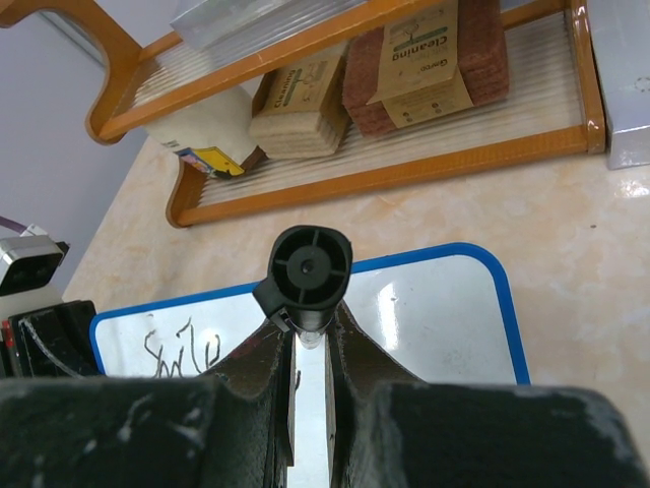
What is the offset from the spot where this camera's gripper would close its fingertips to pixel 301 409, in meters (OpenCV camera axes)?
(-0.010, 0.075, 0.086)

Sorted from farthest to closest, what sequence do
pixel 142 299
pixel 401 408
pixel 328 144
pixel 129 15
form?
1. pixel 129 15
2. pixel 142 299
3. pixel 328 144
4. pixel 401 408

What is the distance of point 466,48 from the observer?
1.089 ft

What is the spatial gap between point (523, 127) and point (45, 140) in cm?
73.8

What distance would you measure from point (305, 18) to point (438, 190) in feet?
0.630

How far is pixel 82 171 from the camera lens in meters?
0.728

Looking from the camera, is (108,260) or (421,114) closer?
(421,114)

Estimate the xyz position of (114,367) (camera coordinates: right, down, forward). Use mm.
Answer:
(-162, 92, 303)

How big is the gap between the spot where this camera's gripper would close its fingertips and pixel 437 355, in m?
0.083

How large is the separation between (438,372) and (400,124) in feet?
0.907

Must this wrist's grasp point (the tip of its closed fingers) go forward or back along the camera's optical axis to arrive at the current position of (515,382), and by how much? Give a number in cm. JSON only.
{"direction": "forward", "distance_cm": 3.4}

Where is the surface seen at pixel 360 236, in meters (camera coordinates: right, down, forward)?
(0.035, -0.011, 0.399)

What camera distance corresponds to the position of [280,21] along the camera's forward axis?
35.6cm

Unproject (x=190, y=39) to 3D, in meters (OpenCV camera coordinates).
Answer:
(-0.141, -0.218, 0.413)

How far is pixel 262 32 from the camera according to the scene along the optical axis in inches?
14.27

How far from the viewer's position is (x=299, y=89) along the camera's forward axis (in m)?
0.438

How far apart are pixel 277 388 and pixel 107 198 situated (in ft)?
2.674

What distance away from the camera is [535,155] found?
0.321 metres

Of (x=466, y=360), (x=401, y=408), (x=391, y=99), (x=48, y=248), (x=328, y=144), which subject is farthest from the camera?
(x=328, y=144)

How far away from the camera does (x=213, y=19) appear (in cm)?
39.0

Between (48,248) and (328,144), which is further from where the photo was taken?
(328,144)

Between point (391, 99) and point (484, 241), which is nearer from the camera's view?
point (484, 241)

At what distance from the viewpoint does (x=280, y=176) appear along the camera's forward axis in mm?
485

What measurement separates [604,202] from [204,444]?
0.342m

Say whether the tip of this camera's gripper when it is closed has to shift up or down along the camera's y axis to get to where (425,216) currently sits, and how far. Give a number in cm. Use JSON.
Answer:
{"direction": "up", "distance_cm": 4.9}

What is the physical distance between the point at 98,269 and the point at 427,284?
61.0 cm

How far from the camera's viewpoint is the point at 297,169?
47.6cm
